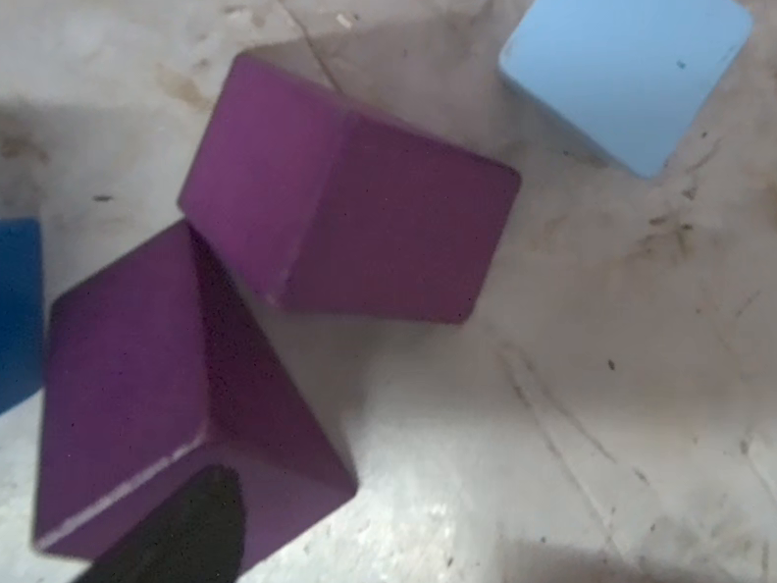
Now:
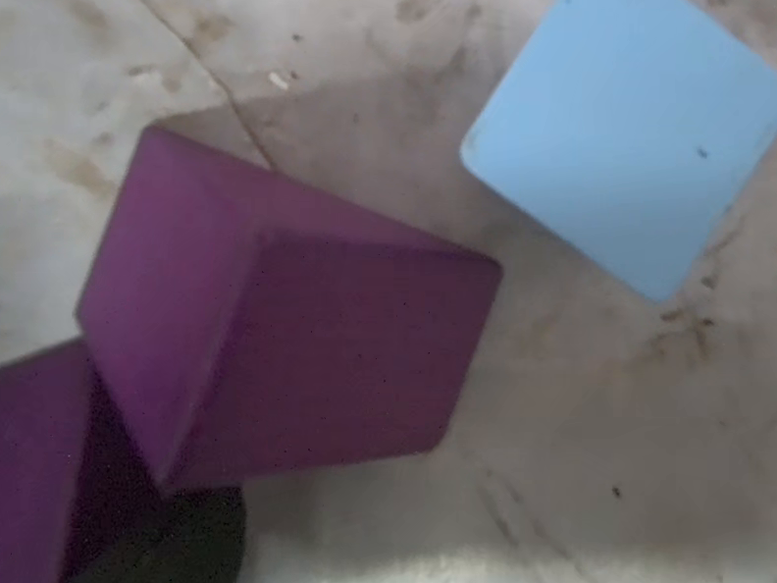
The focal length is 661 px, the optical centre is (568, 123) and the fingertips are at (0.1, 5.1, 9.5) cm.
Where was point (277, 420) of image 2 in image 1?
[350, 273]
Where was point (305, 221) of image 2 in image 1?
[376, 116]
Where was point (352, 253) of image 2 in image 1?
[412, 142]
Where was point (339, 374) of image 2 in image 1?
[397, 242]
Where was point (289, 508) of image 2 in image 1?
[346, 371]
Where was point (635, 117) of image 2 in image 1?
[629, 36]
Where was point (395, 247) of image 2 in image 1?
[440, 145]
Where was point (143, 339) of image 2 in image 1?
[245, 205]
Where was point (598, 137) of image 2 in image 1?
[601, 51]
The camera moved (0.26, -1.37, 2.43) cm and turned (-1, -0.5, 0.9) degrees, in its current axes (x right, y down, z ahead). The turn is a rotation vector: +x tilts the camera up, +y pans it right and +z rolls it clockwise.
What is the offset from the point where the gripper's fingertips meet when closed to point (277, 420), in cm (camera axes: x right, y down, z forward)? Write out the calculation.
Match in image 1: (350, 273)
Lens distortion: small
Corrected for the turn = (350, 273) rotated by (1, 0.5, -0.9) degrees = (359, 264)
Disparity in y = 264 − 420 = -156 px
Pixels from centre = 264 − 123 = 141 px
Depth = (focal length × move down − pixels from centre × move ahead) ÷ disparity = (661 × (-1.37) − 141 × 2.43) ÷ (-156) = (-905.57 − 342.63) ÷ (-156) = -1248.2 ÷ (-156) = 8.0 cm
Right of the camera ≈ -3.5 cm
Down from the camera ≈ 3.4 cm
From the fingertips = (right, down, depth) − fingertips = (-3.5, 3.4, 8.0) − (0.1, 5.1, 9.5) = (-3.6, -1.7, -1.5) cm
Would the fingertips close on that exact spot? no
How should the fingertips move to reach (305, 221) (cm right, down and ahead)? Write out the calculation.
Match in image 1: (376, 116)
Lens distortion: small
Corrected for the turn = (376, 116) rotated by (1, 0.5, -0.9) degrees = (382, 107)
Disparity in y = 107 − 221 = -114 px
Pixels from centre = 107 − 123 = -16 px
Depth = (focal length × move down − pixels from centre × move ahead) ÷ disparity = (661 × (-1.37) − (-16) × 2.43) ÷ (-114) = (-905.57 − (-38.88)) ÷ (-114) = -866.69 ÷ (-114) = 7.6 cm
Right of the camera = (x − centre x) × depth ÷ focal length = (305 − 568) × 7.6 ÷ 661 = -3.0 cm
Down from the camera = (y − centre y) × depth ÷ focal length = (221 − 123) × 7.6 ÷ 661 = 1.1 cm
From the fingertips = (right, down, depth) − fingertips = (-3.0, 1.1, 7.6) − (0.1, 5.1, 9.5) = (-3.1, -4.0, -1.9) cm
Would the fingertips close on that exact spot? no
